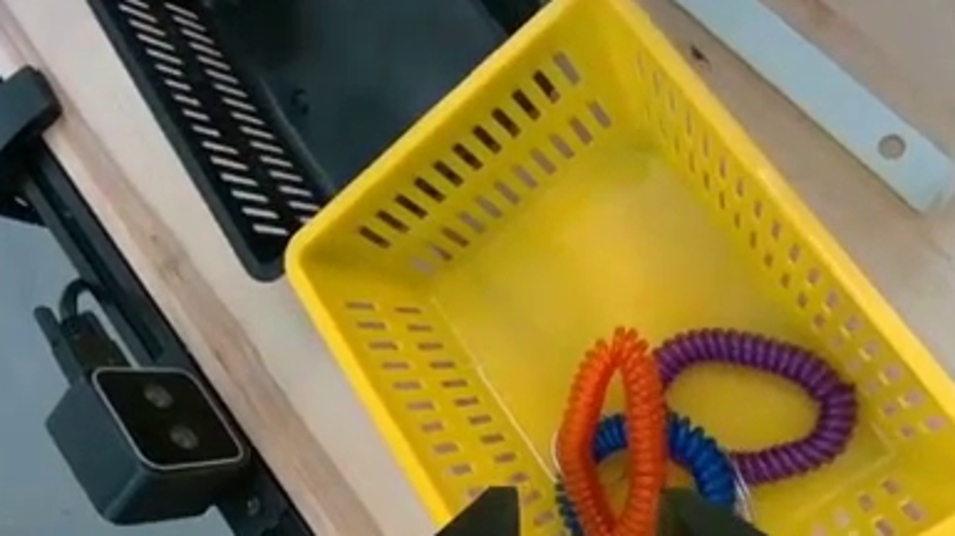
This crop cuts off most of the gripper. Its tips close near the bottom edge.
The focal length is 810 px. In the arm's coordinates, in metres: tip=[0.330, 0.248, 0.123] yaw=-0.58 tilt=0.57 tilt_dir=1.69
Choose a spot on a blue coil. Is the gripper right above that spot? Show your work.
Blue coil: at (700, 460)
Going straight down, the gripper lands at: (724, 474)
Error right in the picture ≈ -0.003 m
Error up in the picture ≈ 0.005 m
Picture right, in the arm's axes = (cos(yaw), sin(yaw)) = (cos(-0.58), sin(-0.58)) = (0.836, -0.548)
Picture up, in the arm's axes = (-sin(yaw), cos(yaw)) = (0.548, 0.836)
Move = error right × picture right + error up × picture up = -0.003 × (0.836, -0.548) + 0.005 × (0.548, 0.836) = (0.000, 0.006) m
Target = tip + move = (0.330, 0.248) + (0.000, 0.006) = (0.330, 0.254) m
Distance to move = √(0.000² + 0.006²) = 0.006 m
Lined up (within 0.02 m)? 0.006 < 0.02, so yes
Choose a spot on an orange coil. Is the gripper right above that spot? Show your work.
Orange coil: at (618, 534)
Going straight down, the gripper lands at: (724, 474)
Error right in the picture ≈ -0.026 m
Error up in the picture ≈ -0.016 m
Picture right, in the arm's axes = (cos(yaw), sin(yaw)) = (cos(-0.58), sin(-0.58)) = (0.836, -0.548)
Picture up, in the arm's axes = (-sin(yaw), cos(yaw)) = (0.548, 0.836)
Move = error right × picture right + error up × picture up = -0.026 × (0.836, -0.548) + (-0.016) × (0.548, 0.836) = (-0.031, 0.001) m
Target = tip + move = (0.330, 0.248) + (-0.031, 0.001) = (0.299, 0.249) m
Distance to move = √((-0.031)² + 0.001²) = 0.031 m
Lined up (within 0.02 m)? 0.031 ≥ 0.02, so no
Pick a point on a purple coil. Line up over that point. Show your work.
Purple coil: at (735, 348)
Going straight down, the gripper lands at: (724, 474)
Error right in the picture ≈ 0.004 m
Error up in the picture ≈ 0.036 m
Picture right, in the arm's axes = (cos(yaw), sin(yaw)) = (cos(-0.58), sin(-0.58)) = (0.836, -0.548)
Picture up, in the arm's axes = (-sin(yaw), cos(yaw)) = (0.548, 0.836)
Move = error right × picture right + error up × picture up = 0.004 × (0.836, -0.548) + 0.036 × (0.548, 0.836) = (0.023, 0.028) m
Target = tip + move = (0.330, 0.248) + (0.023, 0.028) = (0.353, 0.276) m
Distance to move = √(0.023² + 0.028²) = 0.036 m
Lined up to begin with (within 0.02 m)? 0.036 ≥ 0.02, so no
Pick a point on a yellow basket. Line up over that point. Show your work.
Yellow basket: at (574, 207)
Going straight down, the gripper lands at: (724, 474)
Error right in the picture ≈ -0.044 m
Error up in the picture ≈ 0.082 m
Picture right, in the arm's axes = (cos(yaw), sin(yaw)) = (cos(-0.58), sin(-0.58)) = (0.836, -0.548)
Picture up, in the arm's axes = (-sin(yaw), cos(yaw)) = (0.548, 0.836)
Move = error right × picture right + error up × picture up = -0.044 × (0.836, -0.548) + 0.082 × (0.548, 0.836) = (0.008, 0.093) m
Target = tip + move = (0.330, 0.248) + (0.008, 0.093) = (0.338, 0.341) m
Distance to move = √(0.008² + 0.093²) = 0.093 m
Lined up to begin with (within 0.02 m)? 0.093 ≥ 0.02, so no
